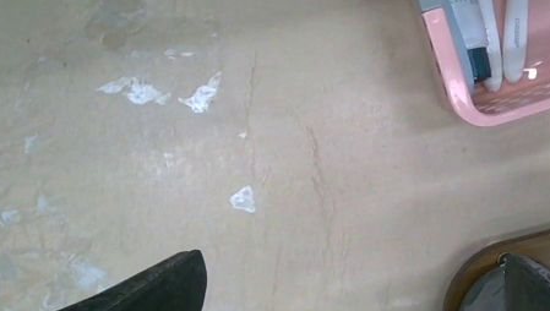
Prompt: Camera distance of the point at (147, 208)?
Response: 0.358m

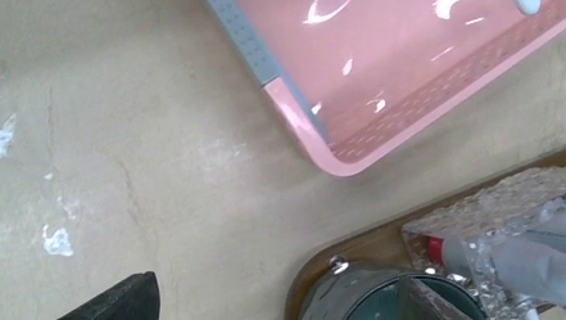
Prompt: Camera distance of the point at (371, 239)?
Response: 0.355m

